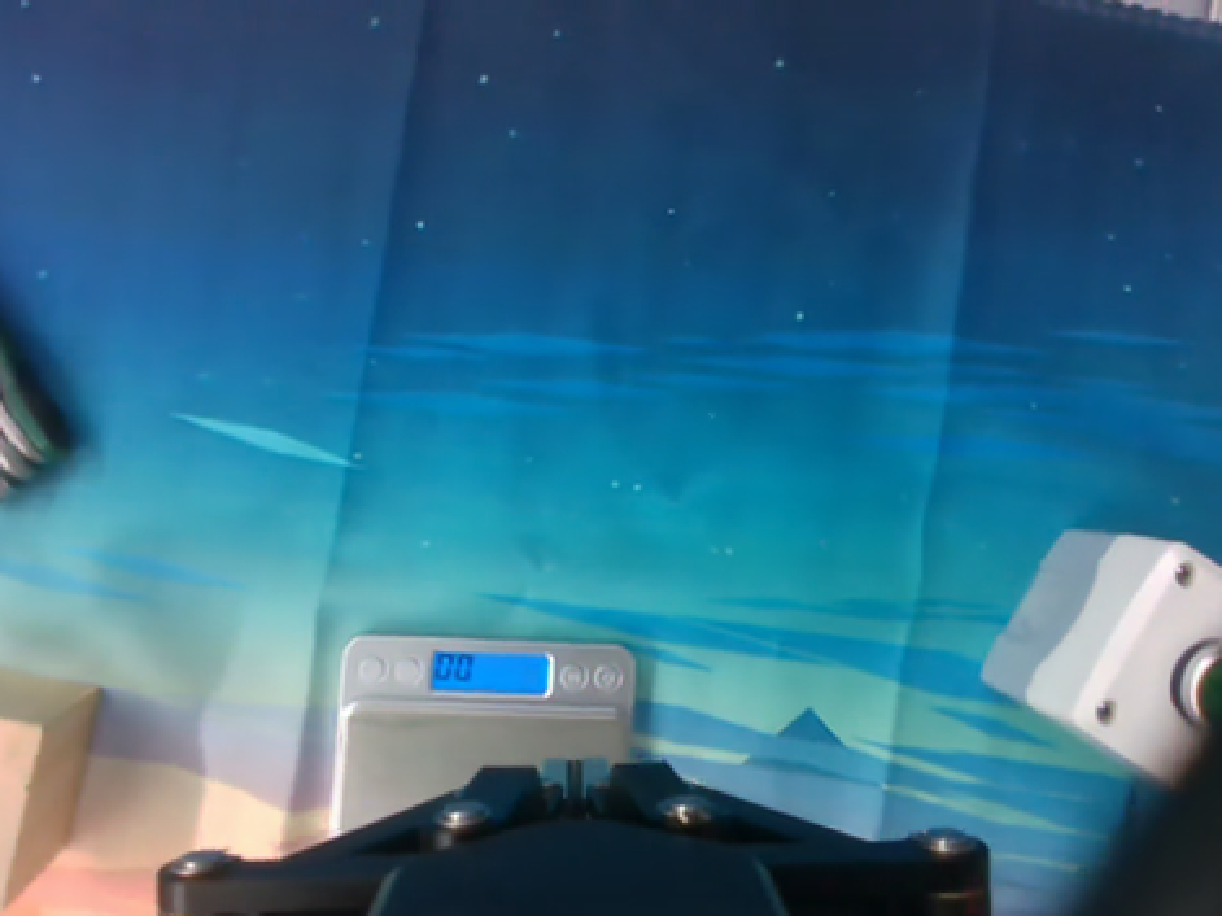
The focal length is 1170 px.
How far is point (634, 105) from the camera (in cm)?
43.7
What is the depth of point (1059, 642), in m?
0.408
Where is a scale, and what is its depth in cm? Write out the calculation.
Location: (460, 704)
Edges: (338, 734), (631, 734)
Size in the image = 631 - 338 = 293 px
Actual size ≈ 10.4 cm
Distance from the camera = focal length * actual size / size in the image = 1170 * 10.4 / 293 = 41.5 cm
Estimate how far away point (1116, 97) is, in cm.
45.8
